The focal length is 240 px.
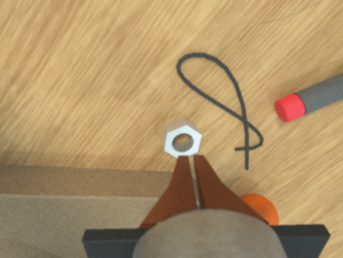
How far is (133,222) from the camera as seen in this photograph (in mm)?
222

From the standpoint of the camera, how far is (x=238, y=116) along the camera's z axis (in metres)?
0.18

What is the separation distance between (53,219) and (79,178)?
6.1 cm

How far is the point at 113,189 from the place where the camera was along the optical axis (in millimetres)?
173

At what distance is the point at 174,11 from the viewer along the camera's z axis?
14.6 centimetres

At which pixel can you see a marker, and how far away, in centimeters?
(337, 87), 17.0 centimeters

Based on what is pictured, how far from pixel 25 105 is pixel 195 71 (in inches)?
4.63

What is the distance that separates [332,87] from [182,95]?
106 mm

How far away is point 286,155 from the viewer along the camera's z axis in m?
0.21

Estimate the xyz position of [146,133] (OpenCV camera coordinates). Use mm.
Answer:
(-19, 3, 182)

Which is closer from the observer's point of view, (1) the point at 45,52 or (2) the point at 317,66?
(1) the point at 45,52

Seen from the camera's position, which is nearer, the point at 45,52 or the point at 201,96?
the point at 45,52

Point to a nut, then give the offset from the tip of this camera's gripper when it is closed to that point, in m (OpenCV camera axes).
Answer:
(183, 146), offset (-0.003, -0.004, 0.036)

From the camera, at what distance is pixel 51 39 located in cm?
14.2

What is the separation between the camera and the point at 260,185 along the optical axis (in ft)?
0.75

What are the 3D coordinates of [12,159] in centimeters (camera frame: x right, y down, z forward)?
(-11.9, 2.3, 17.5)

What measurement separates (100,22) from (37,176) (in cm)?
11.6

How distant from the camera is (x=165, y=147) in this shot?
6.90 inches
